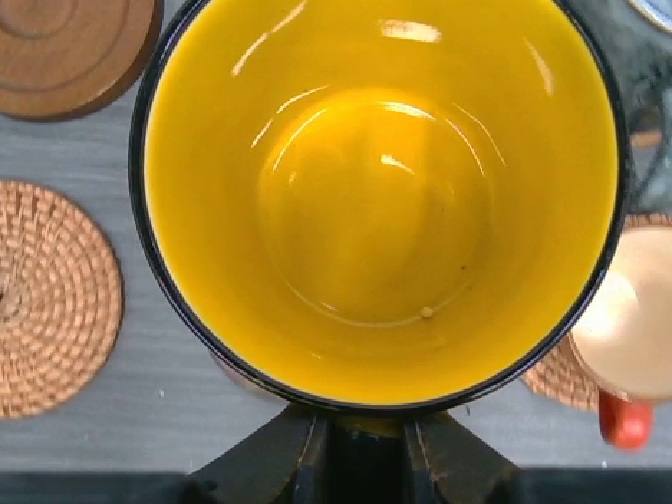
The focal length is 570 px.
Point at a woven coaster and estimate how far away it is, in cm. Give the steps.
Location: (10, 300)
Edge pixels: (23, 183), (23, 415)
Size in pixels = 415 - 183 = 232 px
Real size ≈ 10.5 cm
Distance from the camera = focal length · real size / size in pixels = 570 · 10.5 / 232 = 25.8 cm
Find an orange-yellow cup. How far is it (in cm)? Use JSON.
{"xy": [376, 180], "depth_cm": 13.1}
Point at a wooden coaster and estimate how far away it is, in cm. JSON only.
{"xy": [39, 29], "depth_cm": 24.8}
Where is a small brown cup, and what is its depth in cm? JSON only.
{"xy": [662, 313], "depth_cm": 20.8}
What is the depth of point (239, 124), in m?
0.117
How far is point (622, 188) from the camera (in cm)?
10.1
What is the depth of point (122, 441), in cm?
25.9
